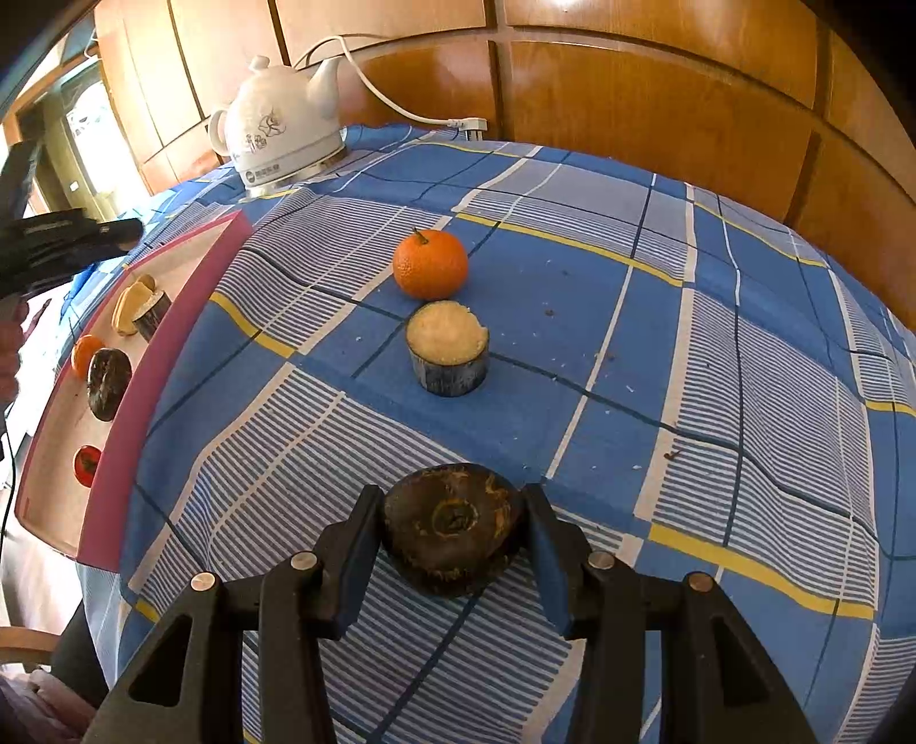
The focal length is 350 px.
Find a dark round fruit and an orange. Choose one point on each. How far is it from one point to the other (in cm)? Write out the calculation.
Dark round fruit: pixel (450, 520), depth ≈ 9.8 cm
Orange: pixel (430, 259), depth ≈ 15.9 cm
Gap across the image ≈ 10.2 cm
Depth gap = 15.9 - 9.8 = 6.1 cm
Straight-line distance = √(gap across the image² + depth gap²) = √(10.2² + 6.1²) = 11.9 cm
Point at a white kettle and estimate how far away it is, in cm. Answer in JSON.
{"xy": [281, 125], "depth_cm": 27.5}
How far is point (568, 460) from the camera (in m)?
0.126
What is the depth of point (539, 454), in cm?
12.9
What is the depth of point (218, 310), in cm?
17.6
